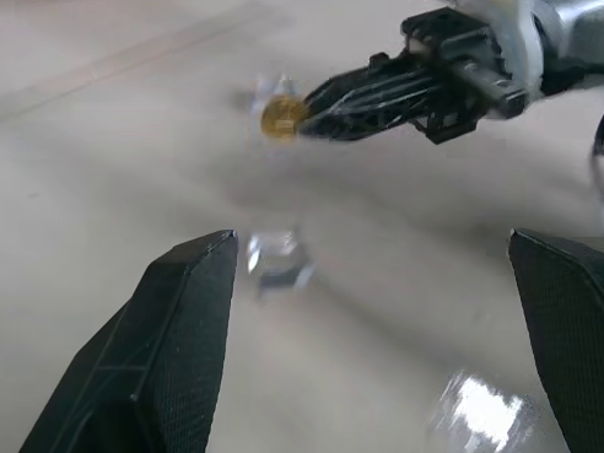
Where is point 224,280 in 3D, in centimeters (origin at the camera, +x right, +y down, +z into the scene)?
(-1.5, 1.0, 9.4)

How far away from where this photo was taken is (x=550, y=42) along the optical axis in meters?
0.231

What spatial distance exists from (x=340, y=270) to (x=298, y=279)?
0.087 feet

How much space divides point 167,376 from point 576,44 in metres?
0.256

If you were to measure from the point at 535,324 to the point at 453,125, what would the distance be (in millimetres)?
172

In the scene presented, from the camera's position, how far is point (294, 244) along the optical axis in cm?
28.7

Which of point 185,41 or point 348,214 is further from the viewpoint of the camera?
point 185,41

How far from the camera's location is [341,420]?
8.68 inches

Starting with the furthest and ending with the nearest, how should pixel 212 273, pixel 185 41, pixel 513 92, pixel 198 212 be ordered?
pixel 185 41
pixel 198 212
pixel 513 92
pixel 212 273

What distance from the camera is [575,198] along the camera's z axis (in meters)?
0.389

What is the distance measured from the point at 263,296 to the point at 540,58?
0.602 feet

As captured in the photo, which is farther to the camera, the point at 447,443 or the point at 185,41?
the point at 185,41

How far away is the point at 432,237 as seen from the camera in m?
0.316

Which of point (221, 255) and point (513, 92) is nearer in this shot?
point (221, 255)

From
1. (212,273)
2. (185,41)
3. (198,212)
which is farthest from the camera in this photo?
(185,41)

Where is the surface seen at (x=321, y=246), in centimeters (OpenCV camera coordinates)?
(1.2, 1.2, 29.1)

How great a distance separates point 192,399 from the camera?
0.238ft

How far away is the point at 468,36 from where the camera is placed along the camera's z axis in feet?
0.731

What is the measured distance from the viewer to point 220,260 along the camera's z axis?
0.092m

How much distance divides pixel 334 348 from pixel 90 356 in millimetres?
192

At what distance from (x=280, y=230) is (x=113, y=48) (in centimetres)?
21.9

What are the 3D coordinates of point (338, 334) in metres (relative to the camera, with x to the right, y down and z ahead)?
(0.019, 0.056, 0.251)

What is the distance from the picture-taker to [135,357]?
0.062m
